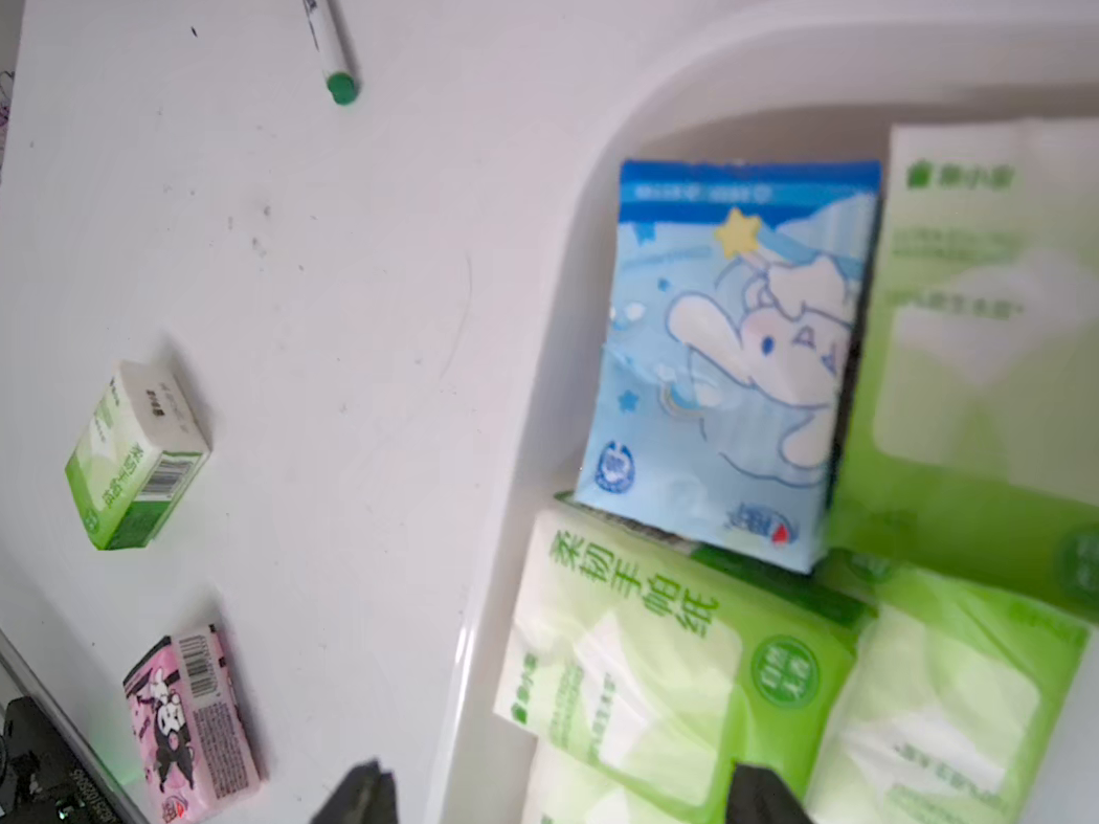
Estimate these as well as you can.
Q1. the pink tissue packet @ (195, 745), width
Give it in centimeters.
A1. 4.6 centimeters.

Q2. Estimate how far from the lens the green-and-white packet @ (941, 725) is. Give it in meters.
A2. 0.142 meters.

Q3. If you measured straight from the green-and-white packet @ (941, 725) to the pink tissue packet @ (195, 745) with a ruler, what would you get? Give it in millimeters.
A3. 284 millimeters.

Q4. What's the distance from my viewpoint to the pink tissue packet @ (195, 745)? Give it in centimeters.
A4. 29.7 centimeters.

